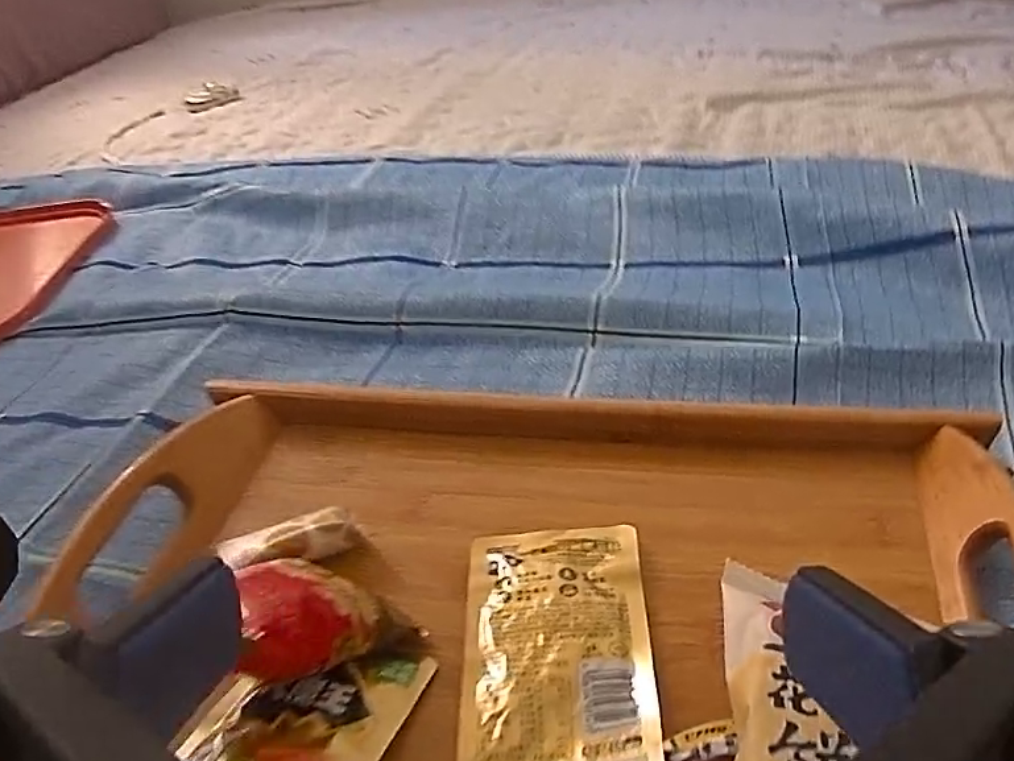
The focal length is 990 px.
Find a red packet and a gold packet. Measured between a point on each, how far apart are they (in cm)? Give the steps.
Red packet: at (311, 603), depth ≈ 30.8 cm
Gold packet: at (555, 669), depth ≈ 31.8 cm
Offset in the image plane ≈ 8.3 cm
Depth offset = 31.8 − 30.8 = 1.0 cm
Distance = √(offset in the image plane² + depth offset²) = √(8.3² + 1.0²) = 8.4 cm
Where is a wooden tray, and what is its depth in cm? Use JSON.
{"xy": [984, 497], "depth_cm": 34.8}
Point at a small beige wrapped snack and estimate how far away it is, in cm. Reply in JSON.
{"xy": [298, 537], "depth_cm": 36.0}
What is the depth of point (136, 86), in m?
1.223
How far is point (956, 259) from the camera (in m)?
0.533
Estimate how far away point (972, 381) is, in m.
0.448
